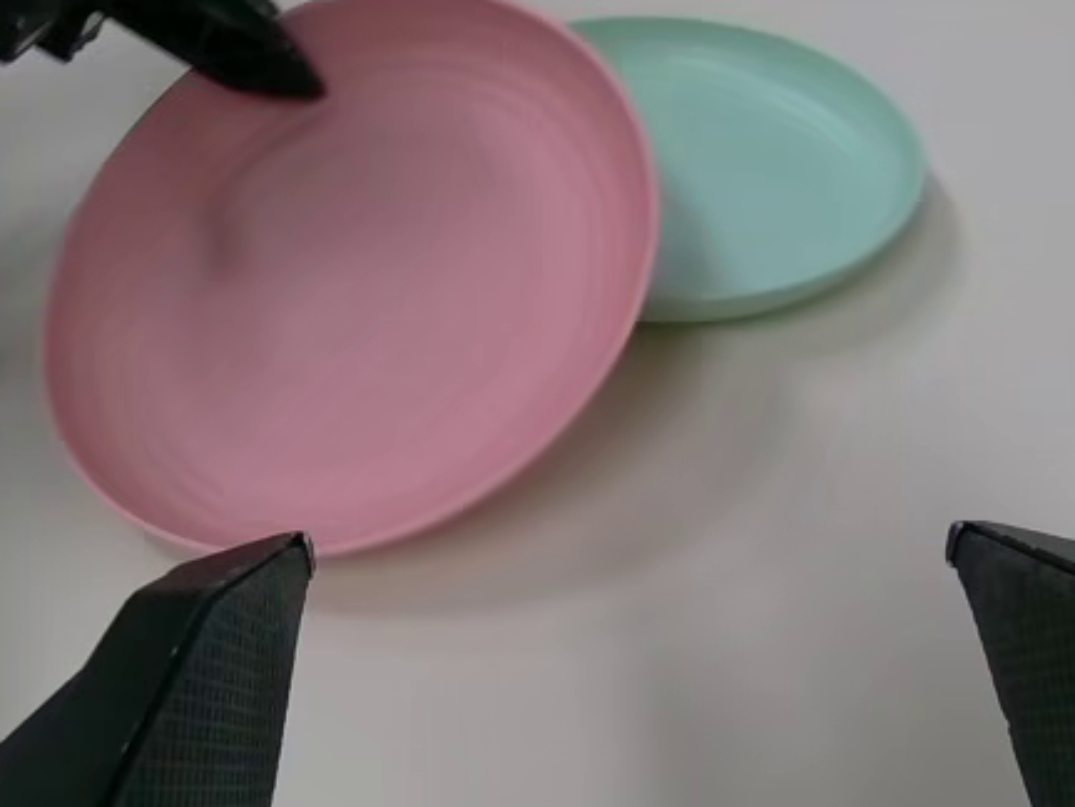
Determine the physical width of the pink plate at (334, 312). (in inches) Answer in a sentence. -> The pink plate at (334, 312) is roughly 7.3 in across.
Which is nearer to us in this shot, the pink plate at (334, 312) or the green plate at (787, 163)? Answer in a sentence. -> From the camera's viewpoint, the closer of the pink plate at (334, 312) and the green plate at (787, 163) is the pink plate.
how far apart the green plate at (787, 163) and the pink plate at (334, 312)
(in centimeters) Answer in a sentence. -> The 3D distance between the green plate at (787, 163) and the pink plate at (334, 312) comes to 17.5 cm.
